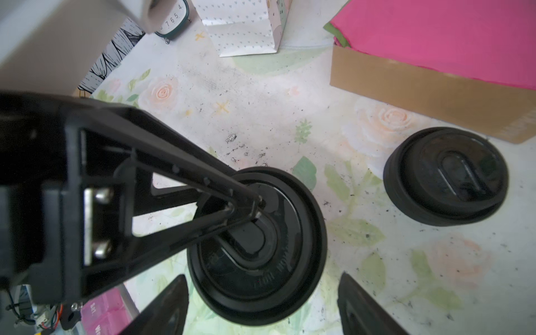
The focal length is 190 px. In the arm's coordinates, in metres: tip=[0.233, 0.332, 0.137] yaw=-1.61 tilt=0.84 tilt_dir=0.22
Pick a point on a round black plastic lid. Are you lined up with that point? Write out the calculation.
Round black plastic lid: at (292, 232)
Going straight down, the gripper lands at: (266, 280)
Gap right in the picture ≈ 0.015 m
Gap up in the picture ≈ 0.023 m
Picture right, in the arm's axes = (cos(yaw), sin(yaw)) = (cos(-1.61), sin(-1.61)) = (-0.039, -0.999)
Picture up, in the arm's axes = (-sin(yaw), cos(yaw)) = (0.999, -0.039)
Move = gap right * picture right + gap up * picture up = 0.015 * (-0.039, -0.999) + 0.023 * (0.999, -0.039) = (0.022, -0.016) m
Goal = tip + move = (0.233, 0.332) + (0.022, -0.016) = (0.255, 0.316) m
Distance to move = sqrt(0.022^2 + (-0.016)^2) = 0.027 m
Lined up (within 0.02 m)? 0.027 >= 0.02, so no
